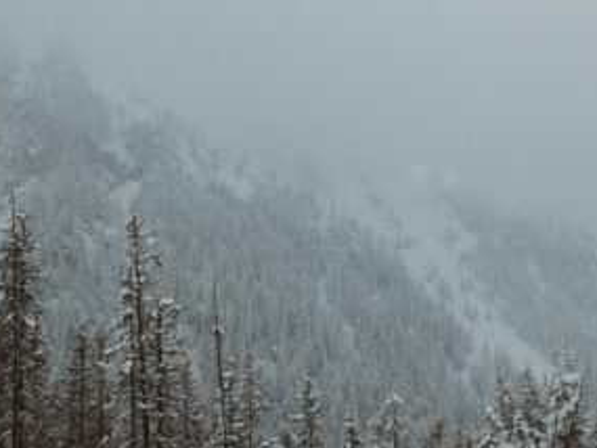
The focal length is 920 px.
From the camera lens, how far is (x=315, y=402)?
50.8 m

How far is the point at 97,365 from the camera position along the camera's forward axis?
43274mm

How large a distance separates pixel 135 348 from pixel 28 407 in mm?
4592

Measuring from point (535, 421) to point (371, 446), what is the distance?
10.1 metres

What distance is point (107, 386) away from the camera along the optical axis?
43392 mm

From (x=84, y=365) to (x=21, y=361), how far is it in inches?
438

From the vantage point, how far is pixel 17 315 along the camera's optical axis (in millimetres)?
32203

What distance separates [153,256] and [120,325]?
311 centimetres

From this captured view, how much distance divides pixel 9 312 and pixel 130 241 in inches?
209

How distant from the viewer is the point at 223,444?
4399 centimetres

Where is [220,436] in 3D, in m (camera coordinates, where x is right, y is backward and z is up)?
(-3.83, -44.73, -10.50)

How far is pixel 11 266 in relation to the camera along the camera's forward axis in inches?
1270

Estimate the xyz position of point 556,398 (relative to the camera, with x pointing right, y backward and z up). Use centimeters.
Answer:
(911, -3210, -619)

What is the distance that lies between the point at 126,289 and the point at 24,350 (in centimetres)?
486

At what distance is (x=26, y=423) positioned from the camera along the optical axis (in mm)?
34079

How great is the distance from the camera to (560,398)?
31.9 meters

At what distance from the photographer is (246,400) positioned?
48271 millimetres

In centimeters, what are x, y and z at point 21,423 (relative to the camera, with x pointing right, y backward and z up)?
(-1009, -3309, -730)
